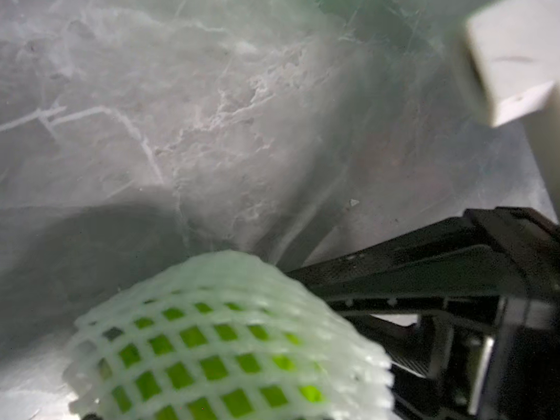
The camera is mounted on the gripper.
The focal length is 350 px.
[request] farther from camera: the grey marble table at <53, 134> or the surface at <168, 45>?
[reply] the surface at <168, 45>
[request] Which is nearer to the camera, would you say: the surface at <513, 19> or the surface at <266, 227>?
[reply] the surface at <513, 19>
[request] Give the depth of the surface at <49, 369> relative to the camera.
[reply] 4.4 inches
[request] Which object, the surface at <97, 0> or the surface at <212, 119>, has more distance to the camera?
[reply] the surface at <212, 119>
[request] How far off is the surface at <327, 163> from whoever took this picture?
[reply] 7.3 inches
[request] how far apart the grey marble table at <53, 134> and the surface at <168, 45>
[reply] 2.2 inches
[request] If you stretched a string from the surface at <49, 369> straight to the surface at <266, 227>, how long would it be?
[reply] 4.1 inches
